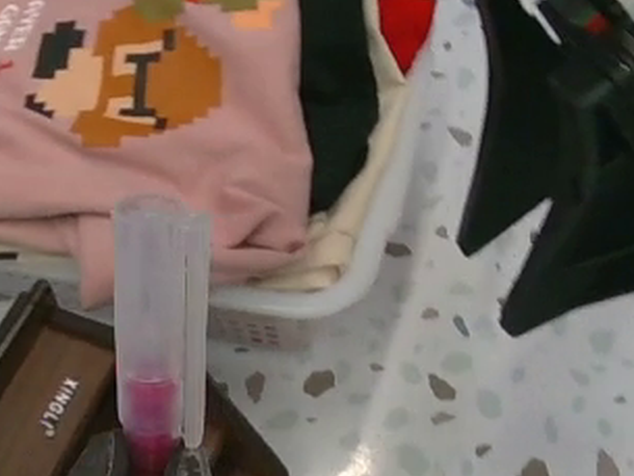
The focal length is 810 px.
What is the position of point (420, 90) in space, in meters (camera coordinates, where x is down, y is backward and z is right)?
(-0.083, -0.488, 0.057)

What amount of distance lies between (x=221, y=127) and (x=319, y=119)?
5.3 cm

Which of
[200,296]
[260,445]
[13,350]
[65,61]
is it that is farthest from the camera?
[65,61]

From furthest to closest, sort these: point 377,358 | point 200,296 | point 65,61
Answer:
point 377,358
point 65,61
point 200,296

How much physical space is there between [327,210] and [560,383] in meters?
0.176

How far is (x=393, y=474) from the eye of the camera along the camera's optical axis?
0.448m

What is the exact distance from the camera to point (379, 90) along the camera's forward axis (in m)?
0.487

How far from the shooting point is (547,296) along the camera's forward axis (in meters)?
0.333

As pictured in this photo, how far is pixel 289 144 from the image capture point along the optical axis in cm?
42.5

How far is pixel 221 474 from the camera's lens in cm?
39.1

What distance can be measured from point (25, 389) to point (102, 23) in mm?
237

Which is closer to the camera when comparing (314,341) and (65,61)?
(65,61)

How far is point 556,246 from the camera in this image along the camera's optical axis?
31.6 cm

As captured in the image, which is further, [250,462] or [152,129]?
[152,129]

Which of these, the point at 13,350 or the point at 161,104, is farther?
the point at 161,104

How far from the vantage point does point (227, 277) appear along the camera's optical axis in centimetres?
38.4

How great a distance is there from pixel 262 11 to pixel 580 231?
0.757 feet

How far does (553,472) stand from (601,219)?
7.87 inches

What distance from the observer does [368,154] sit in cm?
44.8

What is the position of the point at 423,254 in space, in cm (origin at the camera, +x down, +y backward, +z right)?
(1.2, -54.9, 6.7)

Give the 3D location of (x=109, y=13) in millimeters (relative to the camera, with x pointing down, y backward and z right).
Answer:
(-131, -478, -122)

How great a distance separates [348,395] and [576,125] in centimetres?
24.8

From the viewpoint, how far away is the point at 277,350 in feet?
1.633
